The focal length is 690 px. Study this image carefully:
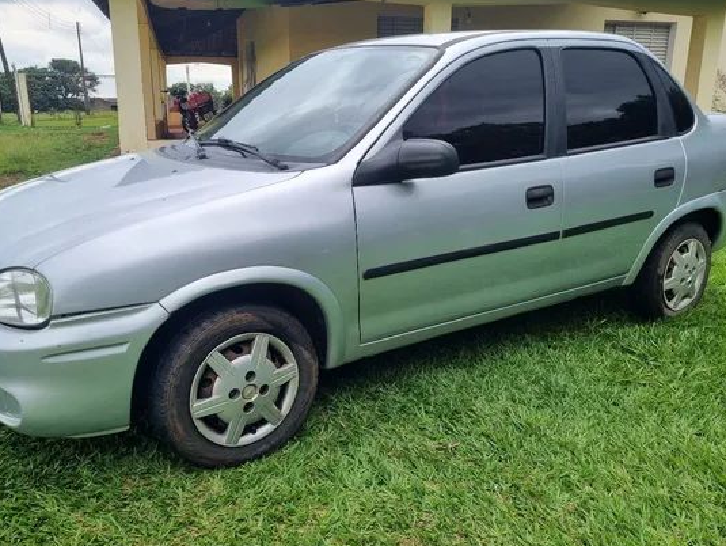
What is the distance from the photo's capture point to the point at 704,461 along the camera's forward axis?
8.75 feet

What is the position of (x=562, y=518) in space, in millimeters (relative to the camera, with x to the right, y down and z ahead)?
(681, 837, 2358)

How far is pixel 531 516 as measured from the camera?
237cm

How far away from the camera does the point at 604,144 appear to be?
3588 mm

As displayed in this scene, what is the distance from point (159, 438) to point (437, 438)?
3.67 ft

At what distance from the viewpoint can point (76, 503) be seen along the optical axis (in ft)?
7.90

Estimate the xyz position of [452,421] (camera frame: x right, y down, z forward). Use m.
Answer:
(0.39, 0.64, 2.97)

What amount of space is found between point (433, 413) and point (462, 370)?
18.2 inches

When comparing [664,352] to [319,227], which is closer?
[319,227]

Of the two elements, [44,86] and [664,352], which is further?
[44,86]

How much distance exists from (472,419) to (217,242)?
4.45 ft

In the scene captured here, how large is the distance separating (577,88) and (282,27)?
366 inches

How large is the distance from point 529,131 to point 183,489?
2.23 metres

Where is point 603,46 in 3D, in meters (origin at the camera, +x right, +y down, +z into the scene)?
(1.27, -1.19, 3.68)

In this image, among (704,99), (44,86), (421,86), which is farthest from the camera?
(44,86)

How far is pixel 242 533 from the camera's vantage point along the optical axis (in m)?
2.29

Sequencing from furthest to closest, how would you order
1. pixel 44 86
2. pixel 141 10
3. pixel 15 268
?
1. pixel 44 86
2. pixel 141 10
3. pixel 15 268

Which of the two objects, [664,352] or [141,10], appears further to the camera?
[141,10]

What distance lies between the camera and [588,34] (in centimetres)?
369

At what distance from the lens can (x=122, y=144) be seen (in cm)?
864

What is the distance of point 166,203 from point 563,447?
183 cm

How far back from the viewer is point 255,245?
2518mm

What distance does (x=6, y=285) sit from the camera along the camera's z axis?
2.29 metres
